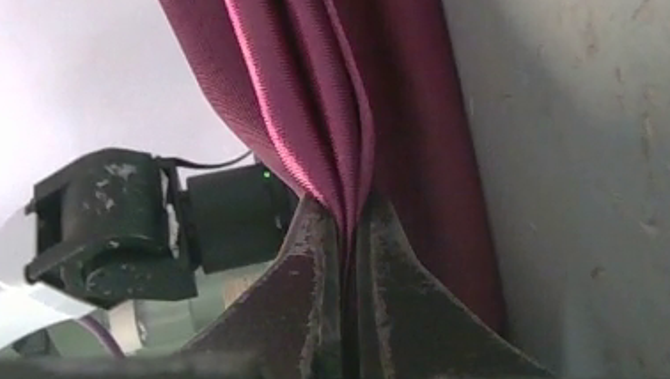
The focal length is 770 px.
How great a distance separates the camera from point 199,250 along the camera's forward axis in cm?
46.2

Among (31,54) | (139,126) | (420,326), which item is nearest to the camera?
(420,326)

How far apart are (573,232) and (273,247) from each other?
0.355 meters

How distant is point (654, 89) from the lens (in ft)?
0.294

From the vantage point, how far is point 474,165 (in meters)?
0.158

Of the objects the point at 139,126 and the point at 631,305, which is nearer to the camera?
the point at 631,305

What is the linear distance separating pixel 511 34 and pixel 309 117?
0.038 metres

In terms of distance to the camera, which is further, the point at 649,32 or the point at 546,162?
the point at 546,162

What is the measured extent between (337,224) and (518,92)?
38 mm

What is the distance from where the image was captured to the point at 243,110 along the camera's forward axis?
141 mm

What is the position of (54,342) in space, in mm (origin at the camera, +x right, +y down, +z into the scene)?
(-187, 101, 525)

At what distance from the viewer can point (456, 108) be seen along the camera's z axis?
0.155 metres

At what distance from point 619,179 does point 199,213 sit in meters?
0.381

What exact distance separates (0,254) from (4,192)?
0.360m

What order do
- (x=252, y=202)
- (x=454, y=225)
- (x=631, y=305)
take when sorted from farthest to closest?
(x=252, y=202) → (x=454, y=225) → (x=631, y=305)

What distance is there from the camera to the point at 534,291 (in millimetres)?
143

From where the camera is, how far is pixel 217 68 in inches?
5.60

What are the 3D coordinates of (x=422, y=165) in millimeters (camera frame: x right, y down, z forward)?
(18, -5, 153)

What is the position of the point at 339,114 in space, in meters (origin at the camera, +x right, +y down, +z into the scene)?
(0.001, -0.013, 0.132)

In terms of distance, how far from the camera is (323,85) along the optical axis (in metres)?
0.132

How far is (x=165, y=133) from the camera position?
31.44 inches

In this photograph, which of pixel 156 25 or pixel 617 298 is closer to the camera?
pixel 617 298
